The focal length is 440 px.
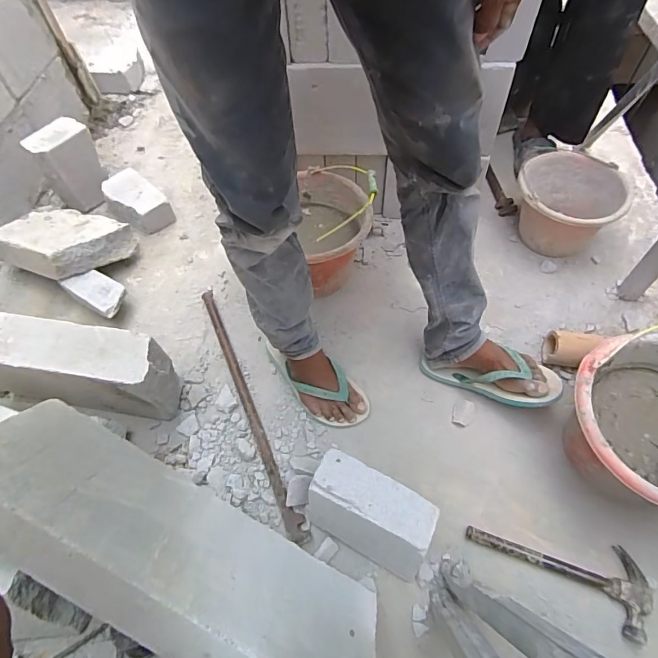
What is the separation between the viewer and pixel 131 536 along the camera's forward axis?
0.55 m

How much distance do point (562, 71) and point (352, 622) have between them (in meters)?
1.23

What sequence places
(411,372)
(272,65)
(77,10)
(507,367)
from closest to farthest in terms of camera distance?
(272,65), (507,367), (411,372), (77,10)

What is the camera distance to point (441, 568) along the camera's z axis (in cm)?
71.8

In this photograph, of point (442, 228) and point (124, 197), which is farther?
point (124, 197)

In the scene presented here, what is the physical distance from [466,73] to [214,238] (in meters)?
0.78

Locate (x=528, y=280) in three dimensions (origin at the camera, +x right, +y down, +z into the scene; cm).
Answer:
(47.6, -11.5, 103.4)

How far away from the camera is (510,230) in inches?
44.05

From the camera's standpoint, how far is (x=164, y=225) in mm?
1165

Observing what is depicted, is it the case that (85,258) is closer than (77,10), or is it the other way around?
(85,258)

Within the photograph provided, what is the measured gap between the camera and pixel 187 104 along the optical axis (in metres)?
0.48

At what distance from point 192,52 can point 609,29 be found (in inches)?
37.79

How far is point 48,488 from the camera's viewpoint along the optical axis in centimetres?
54.0

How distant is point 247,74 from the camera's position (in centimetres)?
44.8

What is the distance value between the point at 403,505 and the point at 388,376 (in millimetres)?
324

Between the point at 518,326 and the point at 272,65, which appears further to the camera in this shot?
the point at 518,326

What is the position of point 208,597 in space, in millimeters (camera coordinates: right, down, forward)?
(-147, 328, 531)

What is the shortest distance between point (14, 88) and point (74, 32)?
421mm

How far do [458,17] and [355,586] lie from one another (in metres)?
0.77

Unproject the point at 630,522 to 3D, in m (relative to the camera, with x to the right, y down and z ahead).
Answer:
(0.520, 0.334, 0.748)

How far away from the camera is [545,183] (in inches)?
42.35

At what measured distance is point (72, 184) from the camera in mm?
1117

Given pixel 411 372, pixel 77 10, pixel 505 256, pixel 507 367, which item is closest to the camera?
pixel 507 367
